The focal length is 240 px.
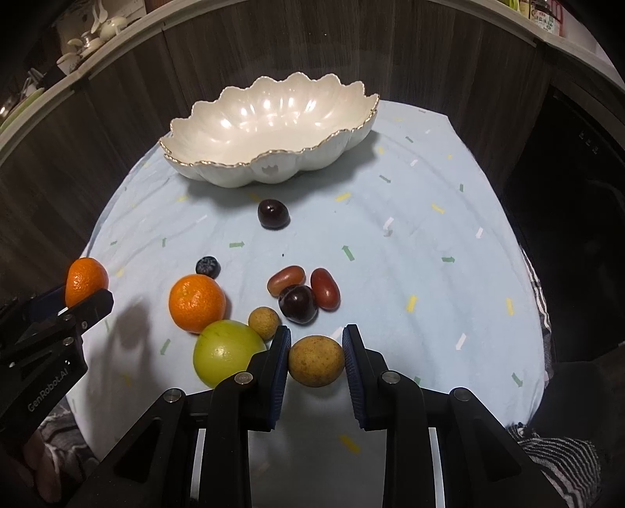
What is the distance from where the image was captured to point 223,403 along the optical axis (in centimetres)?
6.0

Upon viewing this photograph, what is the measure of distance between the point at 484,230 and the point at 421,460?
0.23 m

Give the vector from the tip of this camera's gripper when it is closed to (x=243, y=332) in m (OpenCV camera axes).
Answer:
(-0.044, 0.001, 0.007)

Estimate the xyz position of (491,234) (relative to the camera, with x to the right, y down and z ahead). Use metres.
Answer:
(0.176, -0.035, 0.193)

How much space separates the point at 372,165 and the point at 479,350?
8.85 inches

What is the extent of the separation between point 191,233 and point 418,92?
1.954ft

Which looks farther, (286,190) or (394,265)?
(286,190)

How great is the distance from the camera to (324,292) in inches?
6.64

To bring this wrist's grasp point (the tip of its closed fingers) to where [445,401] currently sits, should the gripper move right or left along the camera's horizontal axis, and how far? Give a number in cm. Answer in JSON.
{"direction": "right", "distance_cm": 4.2}

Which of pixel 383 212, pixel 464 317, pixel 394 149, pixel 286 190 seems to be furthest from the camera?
pixel 394 149

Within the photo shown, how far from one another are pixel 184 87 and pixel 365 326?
714mm

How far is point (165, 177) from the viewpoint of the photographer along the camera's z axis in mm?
284

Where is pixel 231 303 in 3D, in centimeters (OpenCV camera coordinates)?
(-6.7, 2.7, 18.4)

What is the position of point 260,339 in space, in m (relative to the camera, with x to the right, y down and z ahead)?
(-0.034, 0.044, 0.143)

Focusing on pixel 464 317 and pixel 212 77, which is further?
pixel 212 77

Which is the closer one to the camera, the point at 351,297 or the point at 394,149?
the point at 351,297

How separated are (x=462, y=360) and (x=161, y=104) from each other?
84.8 centimetres

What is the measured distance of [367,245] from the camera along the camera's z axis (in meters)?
0.20

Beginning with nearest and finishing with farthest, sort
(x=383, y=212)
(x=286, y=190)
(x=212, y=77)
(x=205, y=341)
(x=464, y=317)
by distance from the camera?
(x=205, y=341)
(x=464, y=317)
(x=383, y=212)
(x=286, y=190)
(x=212, y=77)

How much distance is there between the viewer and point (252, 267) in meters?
0.20

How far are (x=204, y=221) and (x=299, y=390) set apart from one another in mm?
191

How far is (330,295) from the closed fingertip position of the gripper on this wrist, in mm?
43

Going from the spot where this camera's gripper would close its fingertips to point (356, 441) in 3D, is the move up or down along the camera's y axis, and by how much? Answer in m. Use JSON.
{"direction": "down", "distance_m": 0.073}

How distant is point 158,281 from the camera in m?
0.20

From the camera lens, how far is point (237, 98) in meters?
0.32

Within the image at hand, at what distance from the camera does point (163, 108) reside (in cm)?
48.4

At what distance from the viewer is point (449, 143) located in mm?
277
